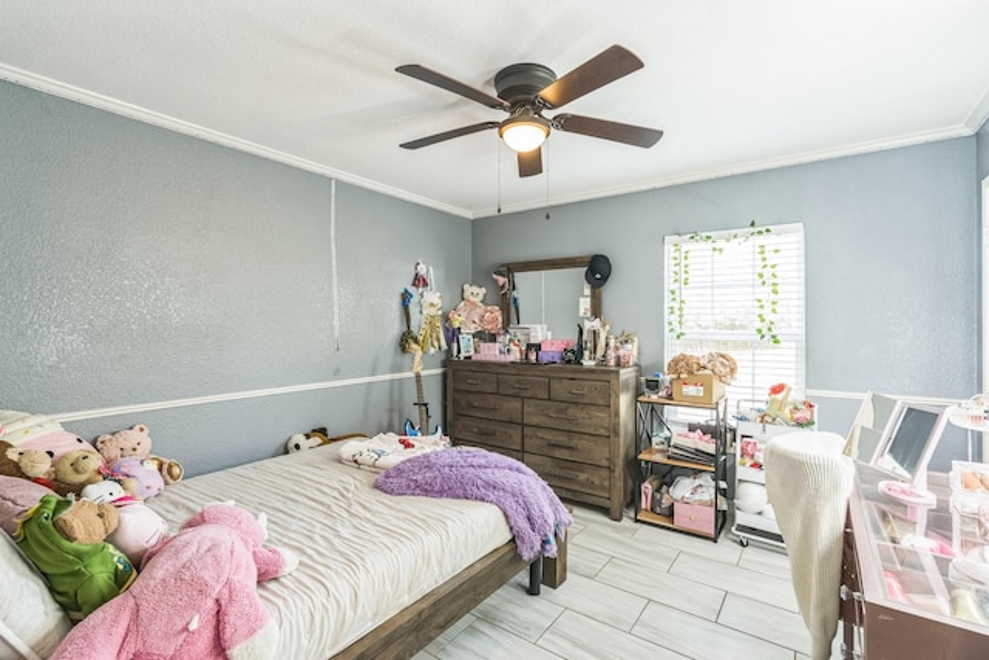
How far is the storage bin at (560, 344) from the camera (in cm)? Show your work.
Opposite edges: (540, 345), (575, 344)
Actual size ≈ 30.3 cm
Size in pixels = √((575 − 540)² + (345 − 344)²) = 35 px
Focal length ≈ 450 px
Distance from the camera = focal length × actual size ÷ size in pixels = 450 × 30.3 ÷ 35 = 389.6 cm
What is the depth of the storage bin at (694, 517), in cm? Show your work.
Opposite edges: (672, 520), (716, 520)
Actual size ≈ 29.3 cm
Size in pixels = 716 − 672 = 44 px
Distance from the camera = focal length × actual size ÷ size in pixels = 450 × 29.3 ÷ 44 = 299.7 cm
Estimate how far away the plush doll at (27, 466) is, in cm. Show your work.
Opposite edges: (5, 452), (52, 473)
Actual size ≈ 20.7 cm
Size in pixels = √((52 − 5)² + (473 − 452)²) = 51 px
Distance from the camera = focal length × actual size ÷ size in pixels = 450 × 20.7 ÷ 51 = 182.6 cm
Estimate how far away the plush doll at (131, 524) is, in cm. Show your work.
Opposite edges: (87, 485), (155, 547)
Actual size ≈ 28.1 cm
Size in pixels = √((155 − 87)² + (547 − 485)²) = 92 px
Distance from the camera = focal length × actual size ÷ size in pixels = 450 × 28.1 ÷ 92 = 137.4 cm
